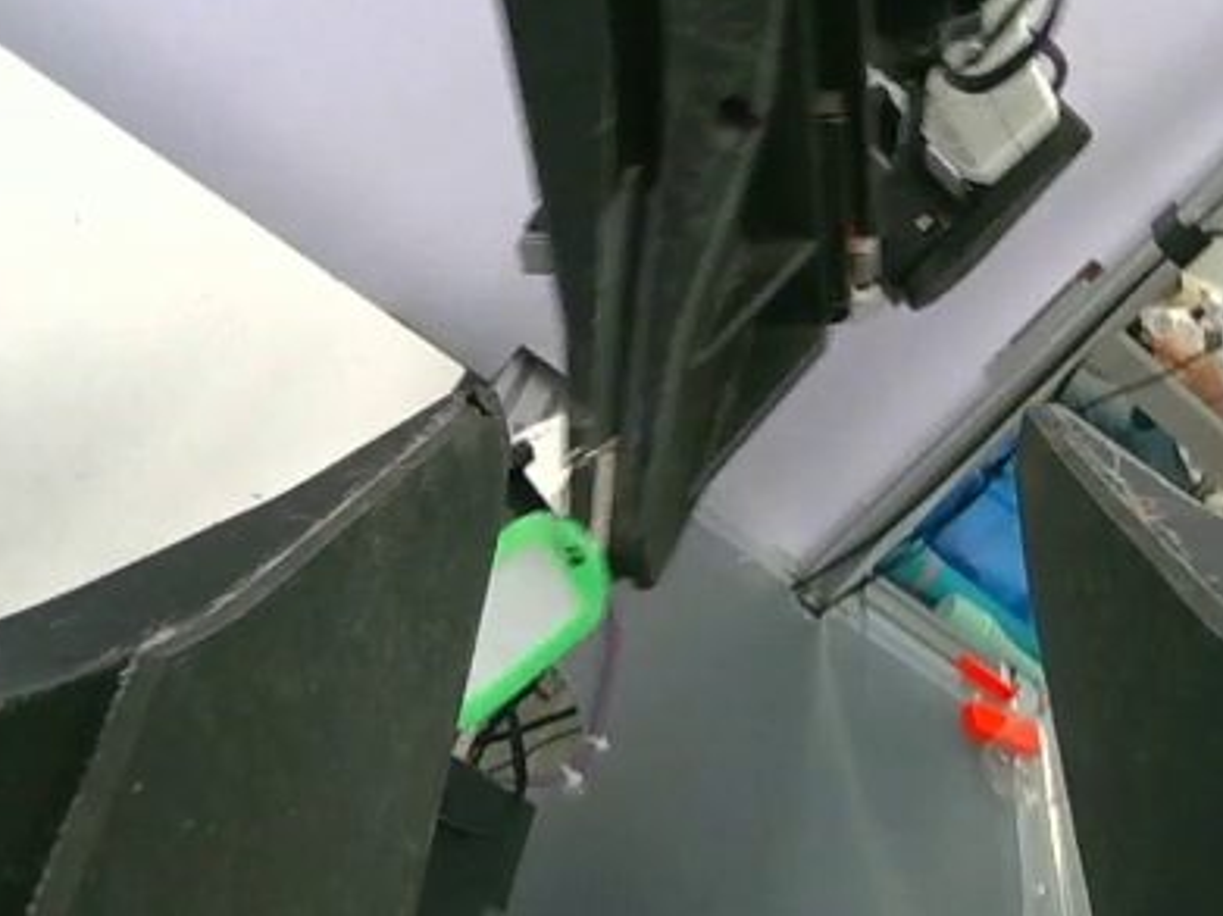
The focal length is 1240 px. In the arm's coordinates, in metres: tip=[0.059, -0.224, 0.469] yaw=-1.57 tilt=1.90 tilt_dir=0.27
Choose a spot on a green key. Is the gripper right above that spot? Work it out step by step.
Green key: at (539, 611)
Spot straight below the gripper: below the picture
Offset right in the picture: about 0.004 m
Offset up in the picture: about 0.025 m
Picture right, in the arm's axes = (cos(yaw), sin(yaw)) = (cos(-1.57), sin(-1.57)) = (0.001, -1.000)
Picture up, in the arm's axes = (-sin(yaw), cos(yaw)) = (1.000, 0.001)
Move = offset right * picture right + offset up * picture up = 0.004 * (0.001, -1.000) + 0.025 * (1.000, 0.001) = (0.025, -0.004) m
Target = tip + move = (0.059, -0.224) + (0.025, -0.004) = (0.084, -0.228) m
Distance to move = sqrt(0.025^2 + (-0.004)^2) = 0.025 m
Lined up (within 0.02 m)? 0.025 >= 0.02, so no
